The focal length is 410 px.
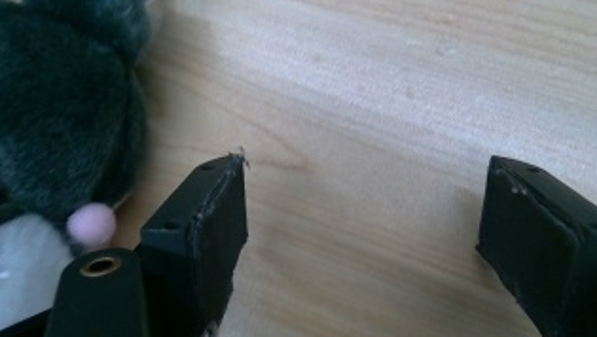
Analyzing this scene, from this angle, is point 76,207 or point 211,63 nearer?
point 76,207

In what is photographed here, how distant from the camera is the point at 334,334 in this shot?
0.105 meters

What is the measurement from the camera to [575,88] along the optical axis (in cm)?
10.9

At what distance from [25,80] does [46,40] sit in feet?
0.039

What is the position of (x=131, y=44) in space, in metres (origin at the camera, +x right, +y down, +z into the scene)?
(-0.042, -0.032, 0.109)

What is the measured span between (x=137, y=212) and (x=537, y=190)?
103mm

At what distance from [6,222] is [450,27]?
4.73 inches

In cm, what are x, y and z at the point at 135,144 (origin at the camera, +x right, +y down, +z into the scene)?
(-4.2, -0.6, 11.1)

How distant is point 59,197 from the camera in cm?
9.3

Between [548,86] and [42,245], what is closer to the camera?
[42,245]

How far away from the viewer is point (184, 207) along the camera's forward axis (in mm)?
74

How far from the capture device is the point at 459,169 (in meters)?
0.109

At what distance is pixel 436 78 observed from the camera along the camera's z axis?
0.382 ft

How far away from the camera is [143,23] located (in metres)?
0.111

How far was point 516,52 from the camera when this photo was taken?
0.374 ft

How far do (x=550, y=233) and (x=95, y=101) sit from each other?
9.9 centimetres

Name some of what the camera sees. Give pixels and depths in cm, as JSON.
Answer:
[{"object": "toy", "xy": [35, 133], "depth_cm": 9.0}]

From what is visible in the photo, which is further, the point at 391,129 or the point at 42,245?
the point at 391,129
